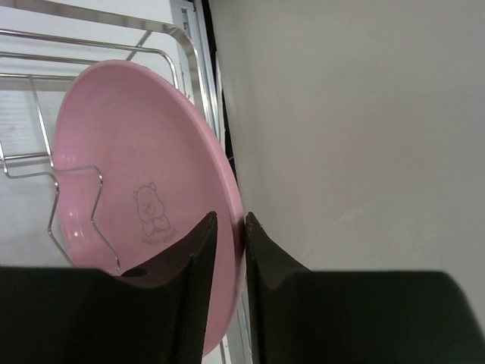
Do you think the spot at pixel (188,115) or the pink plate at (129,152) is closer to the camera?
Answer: The spot at pixel (188,115) is nearer the lens.
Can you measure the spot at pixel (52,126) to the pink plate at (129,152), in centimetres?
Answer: ~10.4 centimetres
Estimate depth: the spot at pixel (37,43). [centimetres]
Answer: 24.9 centimetres.
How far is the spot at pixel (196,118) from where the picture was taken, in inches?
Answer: It's about 5.6 inches away.
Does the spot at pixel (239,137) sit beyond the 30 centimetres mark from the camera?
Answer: Yes.
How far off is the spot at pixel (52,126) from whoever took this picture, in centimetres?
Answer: Estimated at 25.7 centimetres.
